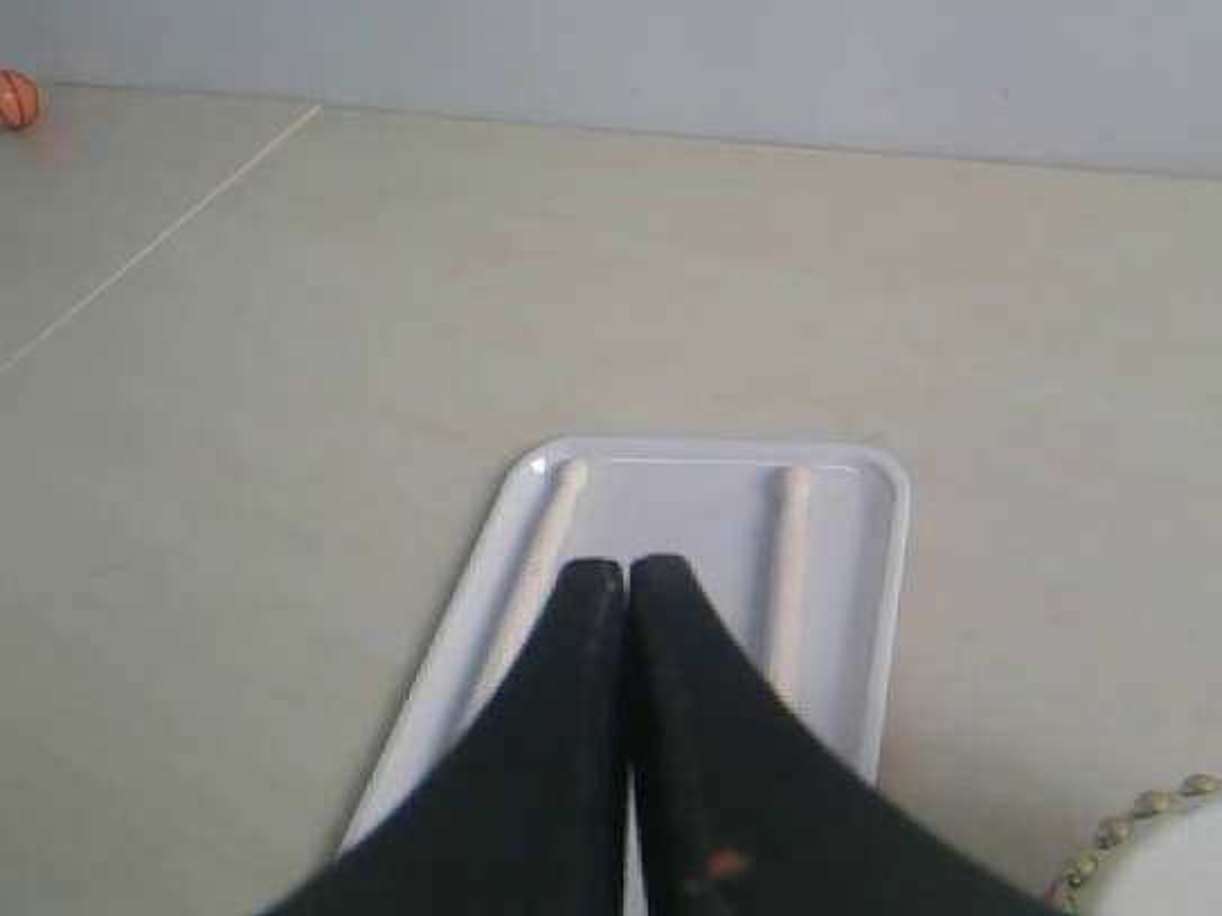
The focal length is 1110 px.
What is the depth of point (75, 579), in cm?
59.6
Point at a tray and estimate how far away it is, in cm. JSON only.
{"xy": [890, 514], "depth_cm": 47.4}
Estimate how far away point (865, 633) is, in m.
0.436
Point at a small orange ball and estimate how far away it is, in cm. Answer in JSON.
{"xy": [7, 97], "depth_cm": 110.3}
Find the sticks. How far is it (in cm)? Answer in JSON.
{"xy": [793, 554], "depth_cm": 47.1}
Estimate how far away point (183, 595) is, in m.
0.565
